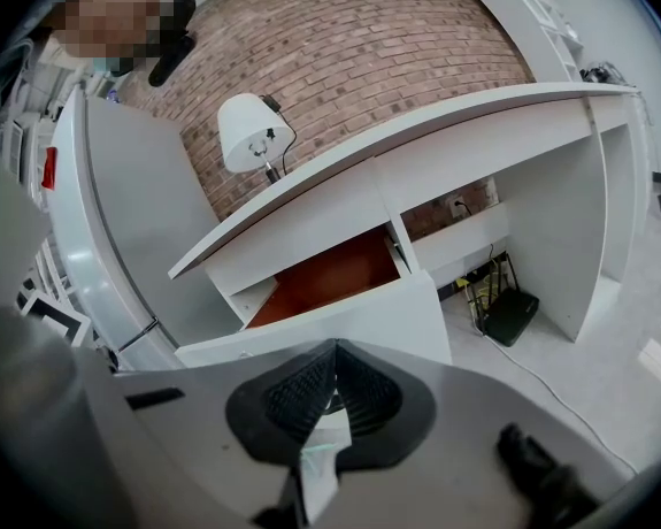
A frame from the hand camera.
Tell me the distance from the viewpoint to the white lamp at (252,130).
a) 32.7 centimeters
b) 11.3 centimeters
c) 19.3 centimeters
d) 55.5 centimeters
a
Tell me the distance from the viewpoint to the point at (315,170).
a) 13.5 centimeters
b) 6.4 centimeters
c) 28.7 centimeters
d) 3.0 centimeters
a
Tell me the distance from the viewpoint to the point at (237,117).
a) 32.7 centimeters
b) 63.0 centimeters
a
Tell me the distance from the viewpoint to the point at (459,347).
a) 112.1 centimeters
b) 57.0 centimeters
b
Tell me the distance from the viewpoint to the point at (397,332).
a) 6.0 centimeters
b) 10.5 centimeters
b
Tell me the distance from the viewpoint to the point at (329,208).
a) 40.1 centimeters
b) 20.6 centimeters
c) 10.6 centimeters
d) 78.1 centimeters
b
